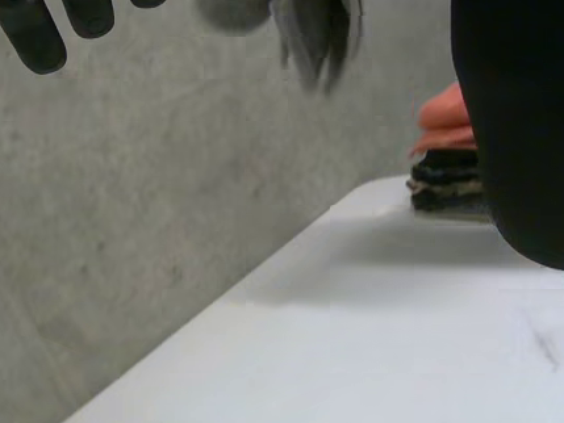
nearer the camera, point (179, 93) or point (82, 205): point (82, 205)
depth reading for point (26, 348) (inches): 25.1
point (0, 129) to point (326, 288) dist (inches): 18.2
distance between point (26, 348) and point (82, 205) (inches): 7.7
measured depth of point (270, 218) (inches): 35.2
point (387, 388) depth (from camera) (inches): 17.4
direct distance point (270, 218)–point (179, 93) (inches): 10.3
